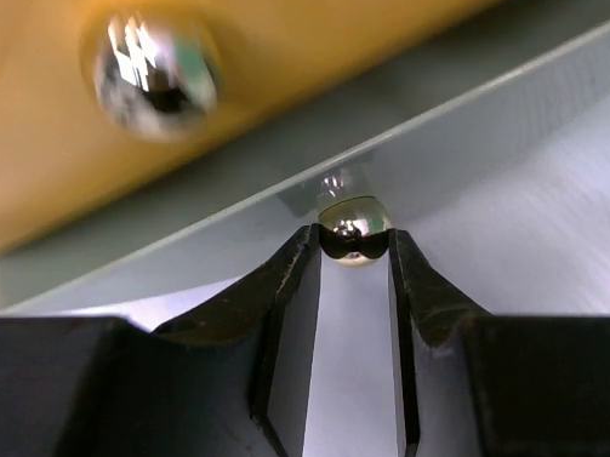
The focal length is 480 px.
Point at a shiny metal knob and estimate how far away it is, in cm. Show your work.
Pixel: (154, 72)
Edge pixels: (137, 135), (171, 30)
Size in the image = √((171 - 137)² + (135 - 30)²) = 110 px
Real size ≈ 1.9 cm
Depth = focal length · real size / size in the image = 480 · 1.9 / 110 = 8.3 cm
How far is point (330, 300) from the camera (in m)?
0.203
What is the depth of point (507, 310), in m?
0.179
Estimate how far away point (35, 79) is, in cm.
8.4
